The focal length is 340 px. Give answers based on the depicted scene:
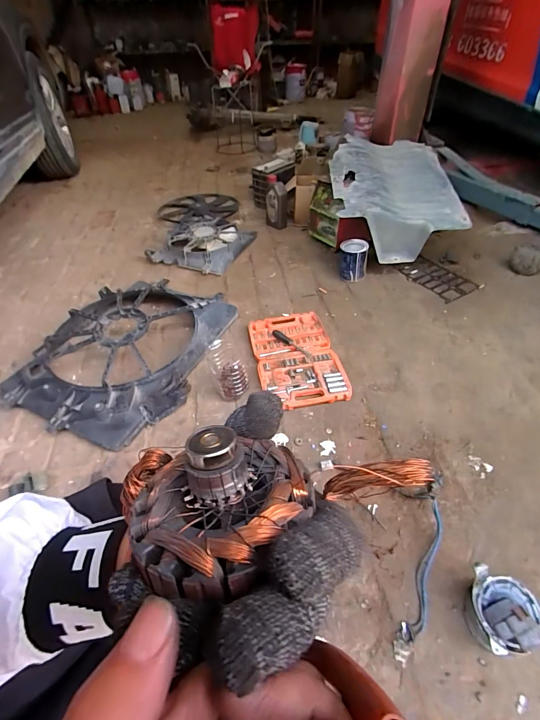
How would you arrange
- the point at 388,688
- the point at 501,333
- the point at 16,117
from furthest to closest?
the point at 16,117
the point at 501,333
the point at 388,688

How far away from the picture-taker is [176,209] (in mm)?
1923

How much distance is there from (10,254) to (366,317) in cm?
172.5

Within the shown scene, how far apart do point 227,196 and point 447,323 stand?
1475 millimetres

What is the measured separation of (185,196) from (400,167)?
1236 mm

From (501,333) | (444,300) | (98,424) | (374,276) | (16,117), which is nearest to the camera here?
(98,424)

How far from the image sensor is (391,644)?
23.29 inches

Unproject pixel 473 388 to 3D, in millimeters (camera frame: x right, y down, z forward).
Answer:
(582, 82, 962)

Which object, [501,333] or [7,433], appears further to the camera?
[501,333]

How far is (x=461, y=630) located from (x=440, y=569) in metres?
0.095

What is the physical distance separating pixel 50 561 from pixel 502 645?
2.266ft

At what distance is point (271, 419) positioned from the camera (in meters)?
0.173

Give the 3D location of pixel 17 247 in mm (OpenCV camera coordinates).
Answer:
(-1301, -580, 1735)

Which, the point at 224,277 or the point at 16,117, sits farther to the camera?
the point at 16,117

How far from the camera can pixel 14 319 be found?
1295 millimetres

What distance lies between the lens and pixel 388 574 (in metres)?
0.661

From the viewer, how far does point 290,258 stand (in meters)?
1.487

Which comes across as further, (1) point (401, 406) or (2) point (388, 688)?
(1) point (401, 406)

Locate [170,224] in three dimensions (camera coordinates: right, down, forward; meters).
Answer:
(-0.513, -0.699, 1.742)

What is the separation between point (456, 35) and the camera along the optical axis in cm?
191.6

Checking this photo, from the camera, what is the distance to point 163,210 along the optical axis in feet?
6.278

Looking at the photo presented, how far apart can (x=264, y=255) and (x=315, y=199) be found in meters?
0.333

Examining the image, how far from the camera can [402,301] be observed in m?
1.246
